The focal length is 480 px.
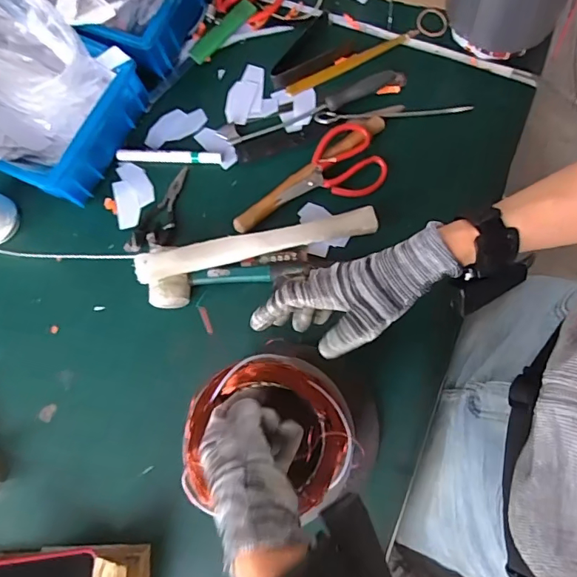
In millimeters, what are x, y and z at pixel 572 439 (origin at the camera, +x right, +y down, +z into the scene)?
(183, 97, 287)

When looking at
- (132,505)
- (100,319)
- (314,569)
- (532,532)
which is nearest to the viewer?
(314,569)

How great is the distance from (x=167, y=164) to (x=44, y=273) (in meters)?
0.214

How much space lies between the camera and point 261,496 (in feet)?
1.010

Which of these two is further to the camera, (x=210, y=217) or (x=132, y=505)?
(x=210, y=217)

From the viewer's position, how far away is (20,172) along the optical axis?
61.7 centimetres

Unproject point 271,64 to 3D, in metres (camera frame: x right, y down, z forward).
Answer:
(-0.021, -0.327, 0.713)

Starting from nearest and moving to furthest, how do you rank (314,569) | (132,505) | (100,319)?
(314,569) < (132,505) < (100,319)

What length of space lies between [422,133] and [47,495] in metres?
0.655

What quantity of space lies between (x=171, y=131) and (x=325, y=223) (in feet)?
0.876

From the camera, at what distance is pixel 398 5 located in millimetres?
689

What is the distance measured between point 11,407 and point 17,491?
0.099 metres

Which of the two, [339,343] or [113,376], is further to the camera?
[113,376]

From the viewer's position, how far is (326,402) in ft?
1.385

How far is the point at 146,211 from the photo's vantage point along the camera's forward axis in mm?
669

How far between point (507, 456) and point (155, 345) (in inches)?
16.92

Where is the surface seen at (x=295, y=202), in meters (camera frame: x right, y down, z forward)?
(0.013, -0.114, 0.641)

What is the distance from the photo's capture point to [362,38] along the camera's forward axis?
0.699 meters

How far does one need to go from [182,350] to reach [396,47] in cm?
52.0

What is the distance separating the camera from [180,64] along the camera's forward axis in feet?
2.366

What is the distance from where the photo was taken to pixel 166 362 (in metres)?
0.620

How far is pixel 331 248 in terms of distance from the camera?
0.630m
